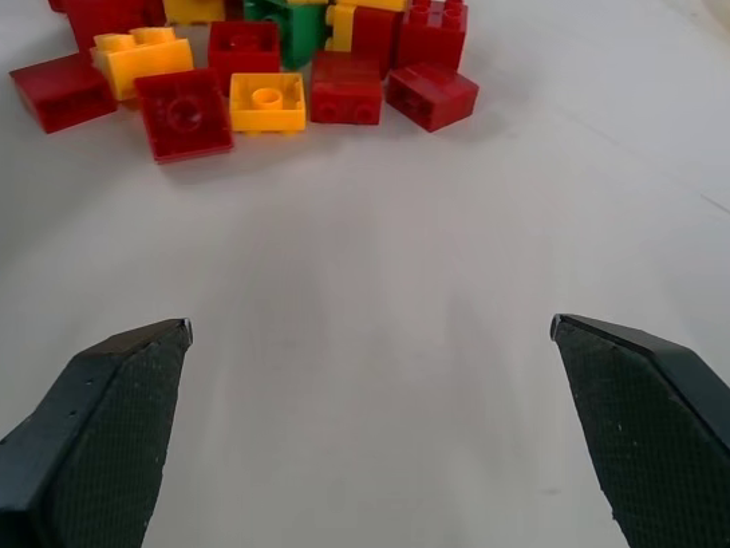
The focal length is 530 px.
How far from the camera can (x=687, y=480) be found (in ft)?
0.21

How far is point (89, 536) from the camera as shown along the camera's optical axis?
0.06 m

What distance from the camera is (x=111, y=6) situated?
0.24 meters

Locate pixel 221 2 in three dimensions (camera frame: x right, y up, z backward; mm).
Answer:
(-72, 136, -265)

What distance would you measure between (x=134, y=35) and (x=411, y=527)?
0.21m

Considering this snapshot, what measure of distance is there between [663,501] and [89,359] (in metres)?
0.08

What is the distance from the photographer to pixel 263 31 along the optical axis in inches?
9.40

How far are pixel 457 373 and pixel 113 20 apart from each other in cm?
21.8

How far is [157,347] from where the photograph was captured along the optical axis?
8.5 centimetres

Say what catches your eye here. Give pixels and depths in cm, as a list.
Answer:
- green block (289, 23): 24.6 cm

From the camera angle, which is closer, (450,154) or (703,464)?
(703,464)

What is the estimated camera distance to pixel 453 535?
13.2 cm

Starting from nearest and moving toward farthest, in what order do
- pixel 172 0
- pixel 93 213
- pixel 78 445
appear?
pixel 78 445, pixel 93 213, pixel 172 0

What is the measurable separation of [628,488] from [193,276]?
141 mm

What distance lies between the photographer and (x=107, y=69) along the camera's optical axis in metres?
0.21

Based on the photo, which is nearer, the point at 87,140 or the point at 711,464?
the point at 711,464

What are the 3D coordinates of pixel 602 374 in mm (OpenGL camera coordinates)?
(39, -17, -87)

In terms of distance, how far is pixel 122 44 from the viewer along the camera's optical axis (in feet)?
0.68
